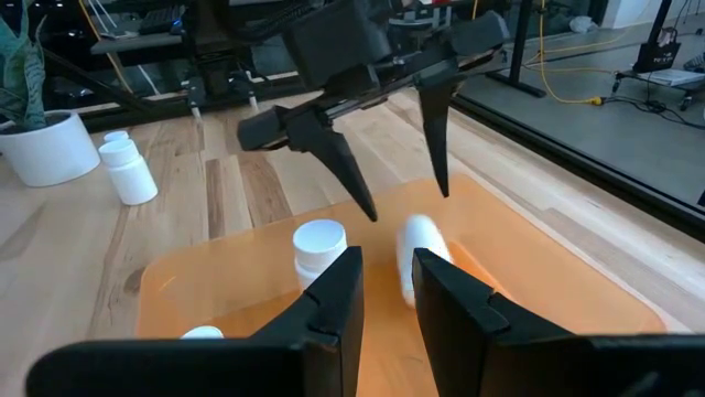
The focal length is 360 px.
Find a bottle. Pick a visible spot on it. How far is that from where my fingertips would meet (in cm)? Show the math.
Where the fingertips would meet: at (392, 260), depth ≈ 10.9 cm
Bottle: at (128, 170), depth ≈ 39.3 cm
Forward = object depth - fingertip depth = 39.3 - 10.9 = 28.4 cm
Right of the fingertips ≈ -26.5 cm
Down from the fingertips ≈ -5.1 cm
Straight-line distance = sqrt(forward^2 + right^2 + down^2) = sqrt(28.4^2 + (-26.5)^2 + (-5.1)^2) = 39.2 cm
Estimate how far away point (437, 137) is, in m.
0.23
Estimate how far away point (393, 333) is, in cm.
25.1
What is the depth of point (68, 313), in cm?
28.4
